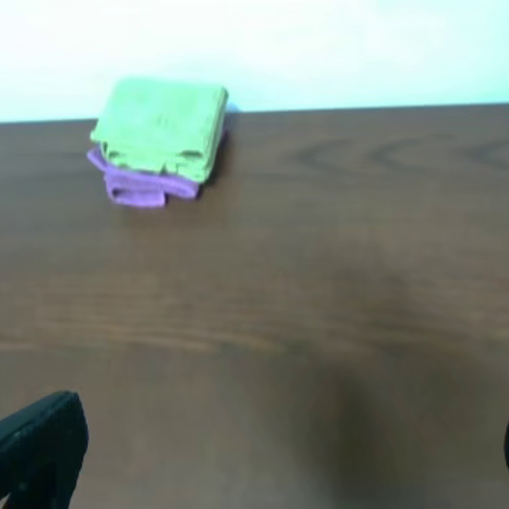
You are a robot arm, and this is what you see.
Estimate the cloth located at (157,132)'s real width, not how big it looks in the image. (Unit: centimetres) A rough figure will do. 13 centimetres
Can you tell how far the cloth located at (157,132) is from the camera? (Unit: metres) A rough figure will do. 0.49 metres
